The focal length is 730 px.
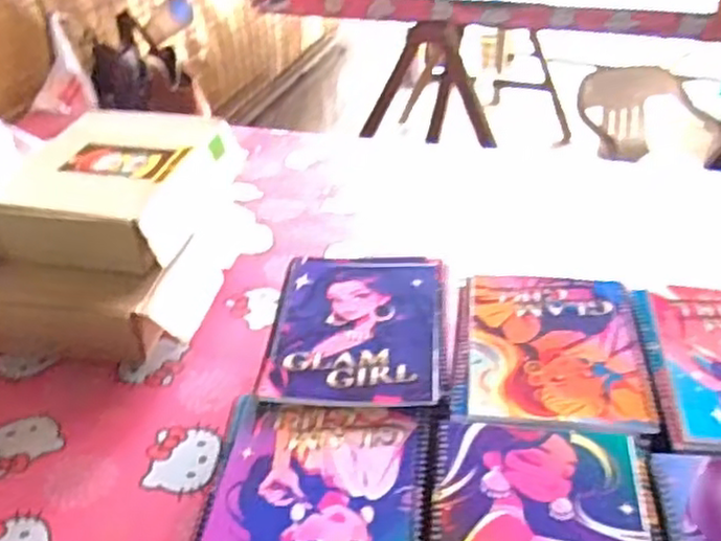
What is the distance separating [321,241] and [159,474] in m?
0.424

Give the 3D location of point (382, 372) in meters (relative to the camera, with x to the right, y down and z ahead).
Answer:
(0.018, 0.087, 0.623)

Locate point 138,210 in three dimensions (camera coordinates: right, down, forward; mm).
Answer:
(-251, -67, 829)

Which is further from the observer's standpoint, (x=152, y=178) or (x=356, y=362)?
(x=152, y=178)

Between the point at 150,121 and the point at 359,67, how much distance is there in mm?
1990

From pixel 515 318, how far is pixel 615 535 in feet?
0.779

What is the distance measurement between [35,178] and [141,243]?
180 millimetres

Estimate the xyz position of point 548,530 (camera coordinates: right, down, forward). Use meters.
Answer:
(0.129, 0.178, 0.499)

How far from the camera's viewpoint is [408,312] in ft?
2.258

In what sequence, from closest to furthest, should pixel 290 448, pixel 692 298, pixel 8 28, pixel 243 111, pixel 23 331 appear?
1. pixel 290 448
2. pixel 692 298
3. pixel 23 331
4. pixel 8 28
5. pixel 243 111

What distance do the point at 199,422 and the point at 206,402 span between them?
0.092 ft

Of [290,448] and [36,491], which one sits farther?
[36,491]

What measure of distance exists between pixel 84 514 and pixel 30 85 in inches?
41.18

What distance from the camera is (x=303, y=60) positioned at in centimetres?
247.4

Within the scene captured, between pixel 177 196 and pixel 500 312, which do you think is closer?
pixel 500 312

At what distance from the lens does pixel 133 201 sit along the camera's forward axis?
84.1 cm

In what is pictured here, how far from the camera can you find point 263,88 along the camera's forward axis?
232.8 cm

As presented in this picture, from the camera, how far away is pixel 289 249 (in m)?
0.990

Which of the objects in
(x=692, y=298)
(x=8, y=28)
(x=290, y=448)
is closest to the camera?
(x=290, y=448)

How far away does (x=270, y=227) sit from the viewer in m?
1.027

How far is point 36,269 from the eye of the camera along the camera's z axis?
839 mm

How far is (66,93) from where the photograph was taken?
147.6cm

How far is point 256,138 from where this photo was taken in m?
1.278
